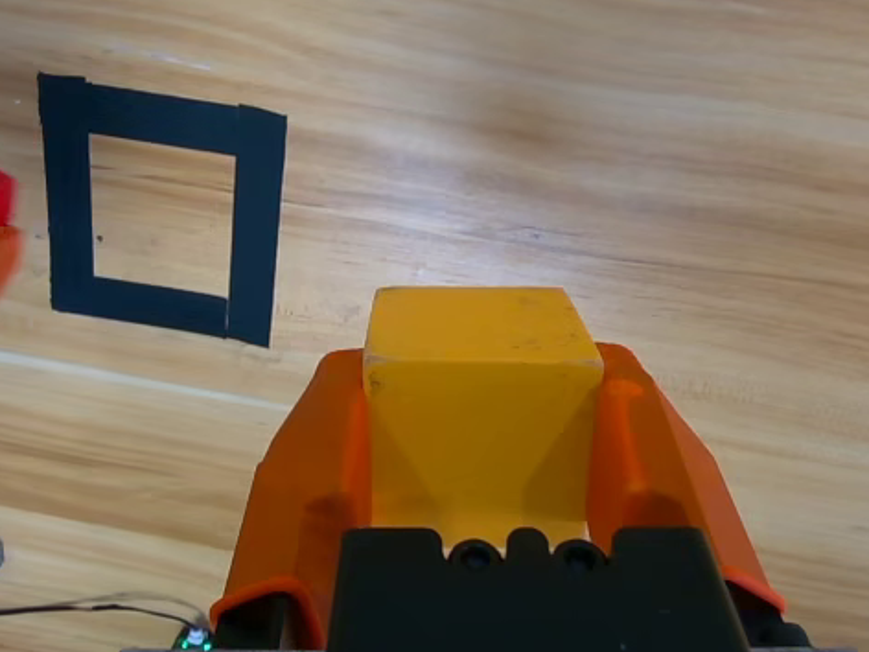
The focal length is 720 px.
Question: Confirm or deny: the square is wider than 150 millimetres.
Answer: no

Question: Work out how far the square is from the camera's viewpoint.
Answer: 303 millimetres

Question: How far is the yellow cube from me, looking through this camera?
Answer: 127 millimetres

